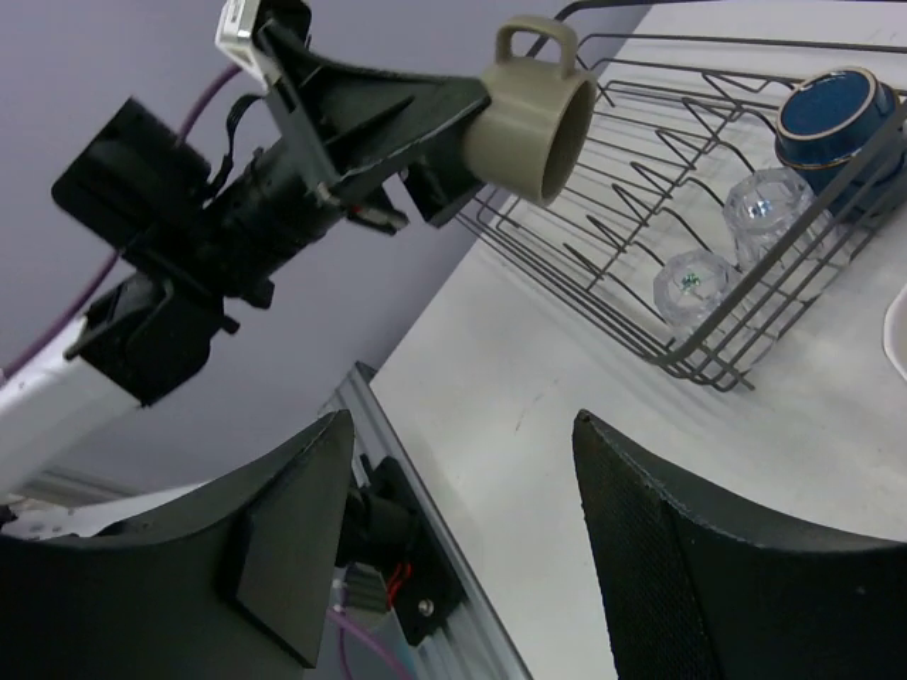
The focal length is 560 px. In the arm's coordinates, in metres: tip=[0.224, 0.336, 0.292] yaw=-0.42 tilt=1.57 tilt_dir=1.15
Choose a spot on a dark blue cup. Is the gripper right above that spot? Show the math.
Dark blue cup: at (832, 114)
Where the gripper would land: (804, 613)
Offset right in the picture ~ 0.133 m
Offset up in the picture ~ 0.218 m
Picture right, in the arm's axes = (cos(yaw), sin(yaw)) = (cos(-0.42), sin(-0.42)) = (0.913, -0.408)
Picture up, in the arm's axes = (-sin(yaw), cos(yaw)) = (0.408, 0.913)
Move = offset right * picture right + offset up * picture up = 0.133 * (0.913, -0.408) + 0.218 * (0.408, 0.913) = (0.210, 0.145) m
Goal = tip + move = (0.224, 0.336) + (0.210, 0.145) = (0.434, 0.481) m
Distance to move = sqrt(0.210**2 + 0.145**2) = 0.255 m
Lined up (within 0.02 m)? 0.255 >= 0.02, so no
